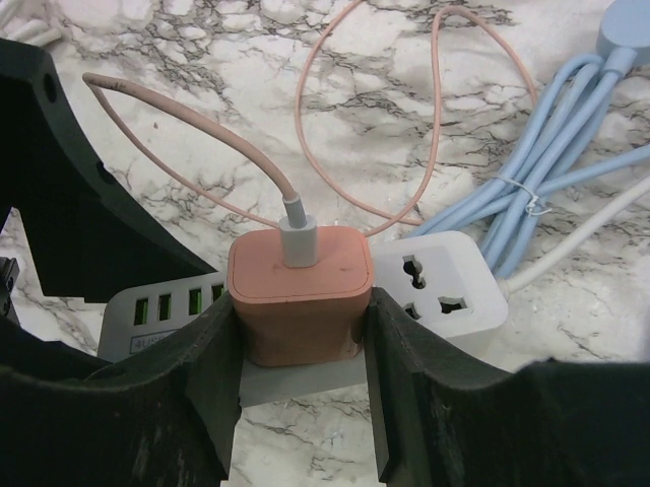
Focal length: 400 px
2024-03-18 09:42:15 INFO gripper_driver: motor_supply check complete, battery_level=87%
[request] When you look at this photo, can you tell me which of the two, point (452, 181) or the white power strip @ (447, 289), is positioned farther away from the camera that took it? Reply in plain English.
[reply] Point (452, 181).
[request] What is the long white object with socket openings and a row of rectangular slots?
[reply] A power strip.
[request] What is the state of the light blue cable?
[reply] The light blue cable is bundled and fastened with a tie.
[request] the salmon-pink plug @ (297, 294) vs point (521, 230), which is further away
Reply in plain English.
[reply] Point (521, 230).
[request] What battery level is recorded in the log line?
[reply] 87%
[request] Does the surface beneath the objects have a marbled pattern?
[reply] Yes, it does.
